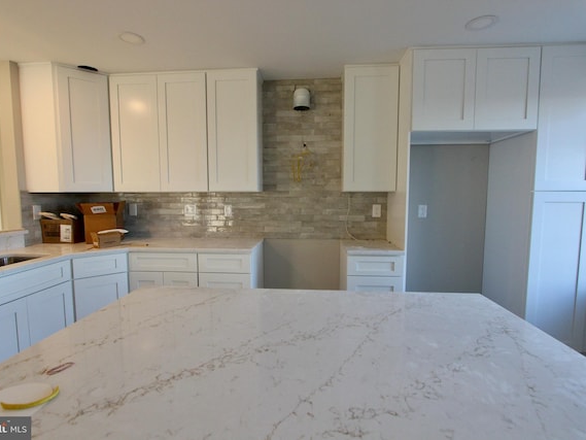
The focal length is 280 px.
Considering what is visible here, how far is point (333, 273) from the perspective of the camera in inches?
108

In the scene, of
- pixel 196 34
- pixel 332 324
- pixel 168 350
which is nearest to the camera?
pixel 168 350

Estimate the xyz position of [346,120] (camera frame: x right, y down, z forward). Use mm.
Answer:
(440, -823, 2326)

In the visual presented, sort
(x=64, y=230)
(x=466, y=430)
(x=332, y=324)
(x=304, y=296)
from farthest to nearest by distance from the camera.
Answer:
(x=64, y=230) > (x=304, y=296) > (x=332, y=324) > (x=466, y=430)

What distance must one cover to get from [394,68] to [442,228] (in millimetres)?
1437

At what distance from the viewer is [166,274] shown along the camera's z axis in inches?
90.3

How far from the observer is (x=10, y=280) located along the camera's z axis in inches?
66.9

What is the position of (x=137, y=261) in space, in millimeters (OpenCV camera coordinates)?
(-1277, 338, 2294)

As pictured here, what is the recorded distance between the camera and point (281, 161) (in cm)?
269

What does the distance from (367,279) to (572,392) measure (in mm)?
1624

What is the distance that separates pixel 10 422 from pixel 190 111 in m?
2.34

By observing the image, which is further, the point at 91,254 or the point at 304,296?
the point at 91,254

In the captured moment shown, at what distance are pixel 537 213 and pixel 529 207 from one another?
6 centimetres

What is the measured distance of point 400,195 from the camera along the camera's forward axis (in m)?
2.30

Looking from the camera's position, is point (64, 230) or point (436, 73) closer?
point (436, 73)

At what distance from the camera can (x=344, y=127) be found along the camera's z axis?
2340mm

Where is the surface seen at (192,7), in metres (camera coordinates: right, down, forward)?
(-0.57, -1.20, 1.59)

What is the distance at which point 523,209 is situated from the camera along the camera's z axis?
2.12m

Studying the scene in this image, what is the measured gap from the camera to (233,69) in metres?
2.37

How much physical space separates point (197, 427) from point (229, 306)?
0.55m

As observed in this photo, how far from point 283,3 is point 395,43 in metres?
0.88

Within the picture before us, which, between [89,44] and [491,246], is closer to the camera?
[89,44]

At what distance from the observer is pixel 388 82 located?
229cm
